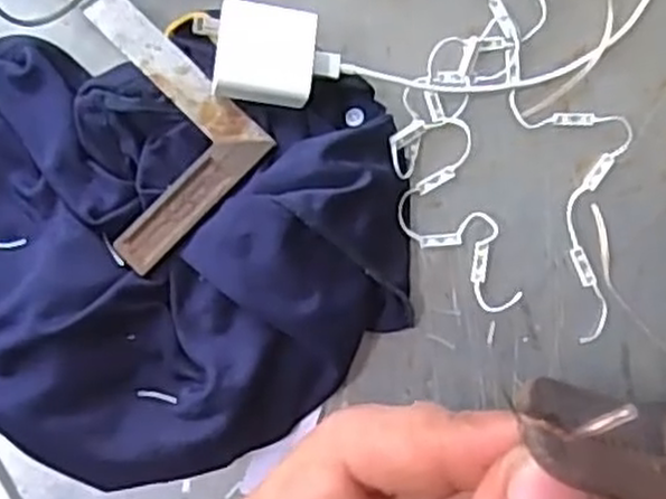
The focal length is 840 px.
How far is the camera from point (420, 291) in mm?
541

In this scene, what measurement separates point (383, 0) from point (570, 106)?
5.58 inches

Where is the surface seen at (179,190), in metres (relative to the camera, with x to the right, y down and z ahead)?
(-0.093, -0.036, 0.513)

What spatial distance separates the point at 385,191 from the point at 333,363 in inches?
4.39

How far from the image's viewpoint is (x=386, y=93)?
1.763 feet

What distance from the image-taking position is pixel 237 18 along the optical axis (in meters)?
0.497

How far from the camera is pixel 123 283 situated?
510 mm

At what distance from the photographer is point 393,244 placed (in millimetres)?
525

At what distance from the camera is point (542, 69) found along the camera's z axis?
0.536 m

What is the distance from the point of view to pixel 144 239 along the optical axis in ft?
1.680

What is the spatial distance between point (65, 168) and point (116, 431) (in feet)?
0.535

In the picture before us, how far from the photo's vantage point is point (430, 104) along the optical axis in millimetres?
538

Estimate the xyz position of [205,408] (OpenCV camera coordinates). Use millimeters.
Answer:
(-76, 96, 514)

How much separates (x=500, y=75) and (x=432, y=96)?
4.7 cm

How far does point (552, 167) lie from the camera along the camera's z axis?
21.13 inches

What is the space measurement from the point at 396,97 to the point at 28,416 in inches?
11.85

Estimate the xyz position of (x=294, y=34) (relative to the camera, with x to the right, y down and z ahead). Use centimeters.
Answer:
(-2.3, -13.0, 50.1)

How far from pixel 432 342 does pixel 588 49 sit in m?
0.216
